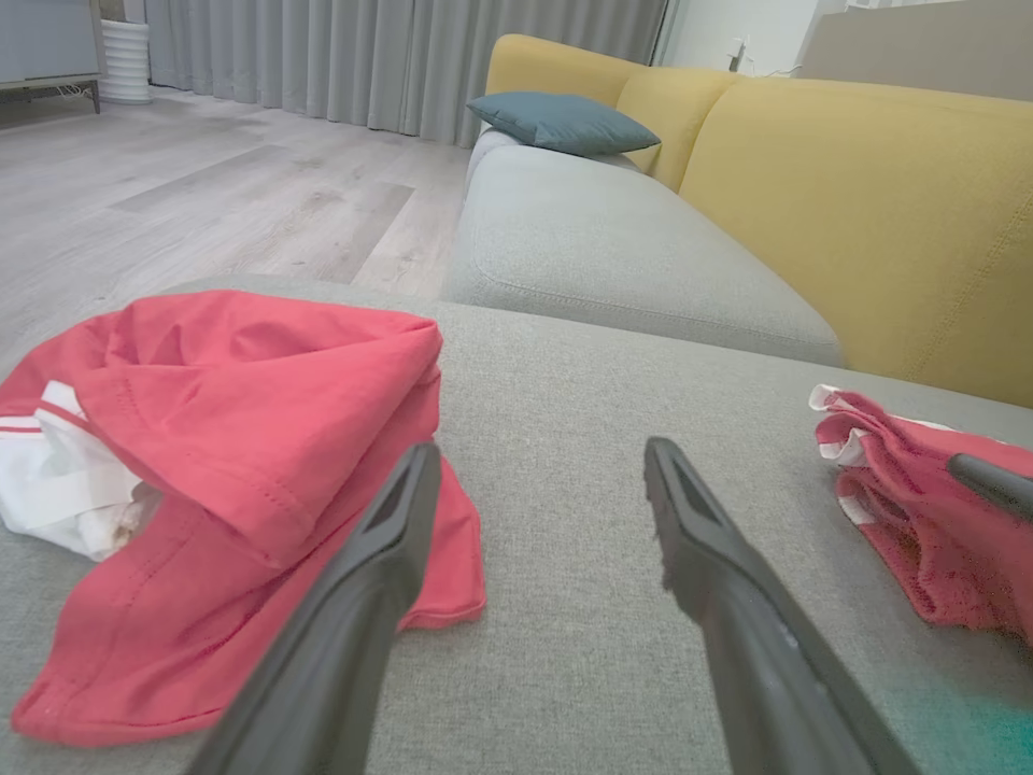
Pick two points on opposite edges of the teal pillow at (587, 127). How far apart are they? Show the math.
True span ≈ 63.8 cm
Edges: (470, 102), (658, 143)
Span in the image = √((658 - 470)² + (143 - 102)²) = 192 px
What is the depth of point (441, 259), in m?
1.590
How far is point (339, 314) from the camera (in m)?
0.224
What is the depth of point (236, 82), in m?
3.113
